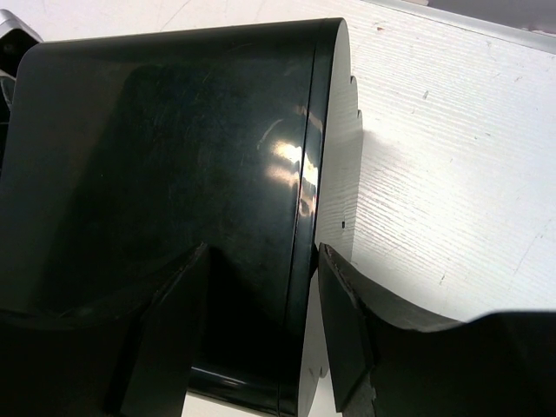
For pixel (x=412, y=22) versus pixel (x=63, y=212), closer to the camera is pixel (x=63, y=212).
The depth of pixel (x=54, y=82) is 7.3 inches.
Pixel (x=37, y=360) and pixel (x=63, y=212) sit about 5.9 inches from each other.
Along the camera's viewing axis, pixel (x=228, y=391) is 5.4 inches out.
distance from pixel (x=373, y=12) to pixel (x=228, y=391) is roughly 13.4 inches
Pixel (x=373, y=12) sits 12.7 inches from the camera.
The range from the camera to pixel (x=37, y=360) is 1.9 inches.
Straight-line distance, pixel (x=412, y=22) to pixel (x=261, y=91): 9.6 inches.
